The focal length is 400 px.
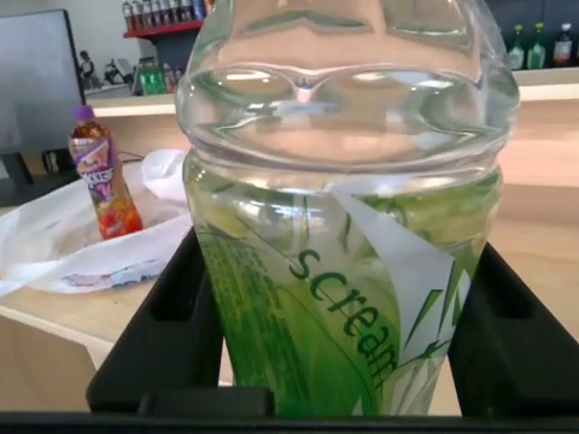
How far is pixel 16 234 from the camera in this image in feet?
1.92

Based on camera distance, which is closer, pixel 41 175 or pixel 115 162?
pixel 115 162

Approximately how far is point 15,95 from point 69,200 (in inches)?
16.52

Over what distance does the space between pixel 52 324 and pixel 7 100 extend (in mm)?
671

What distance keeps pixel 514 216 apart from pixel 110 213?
0.59 meters

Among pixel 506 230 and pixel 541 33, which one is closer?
pixel 506 230

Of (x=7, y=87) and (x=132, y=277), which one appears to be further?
(x=7, y=87)

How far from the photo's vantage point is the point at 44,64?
0.85 m

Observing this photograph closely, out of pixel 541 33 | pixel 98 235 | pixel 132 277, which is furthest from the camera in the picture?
pixel 541 33

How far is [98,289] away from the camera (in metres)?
0.50

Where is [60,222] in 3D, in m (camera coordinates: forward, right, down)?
(0.651, -0.372, 0.009)

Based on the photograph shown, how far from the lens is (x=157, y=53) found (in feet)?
8.02

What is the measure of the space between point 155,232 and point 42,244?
0.772ft

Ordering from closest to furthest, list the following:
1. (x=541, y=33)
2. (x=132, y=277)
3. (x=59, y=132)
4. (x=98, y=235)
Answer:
(x=132, y=277), (x=98, y=235), (x=59, y=132), (x=541, y=33)

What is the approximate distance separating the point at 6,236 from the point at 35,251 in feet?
0.16

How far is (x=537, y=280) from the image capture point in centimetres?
42.8

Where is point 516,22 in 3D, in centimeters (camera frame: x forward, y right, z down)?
(176.2, 103.8, -89.0)

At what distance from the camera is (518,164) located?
1.987 ft

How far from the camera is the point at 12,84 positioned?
884 mm

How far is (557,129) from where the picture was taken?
557 mm

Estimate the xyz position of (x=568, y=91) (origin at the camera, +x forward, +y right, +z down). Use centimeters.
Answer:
(46.5, 33.8, -15.3)

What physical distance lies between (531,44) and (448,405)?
1950 mm

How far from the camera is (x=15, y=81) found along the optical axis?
88.1 centimetres
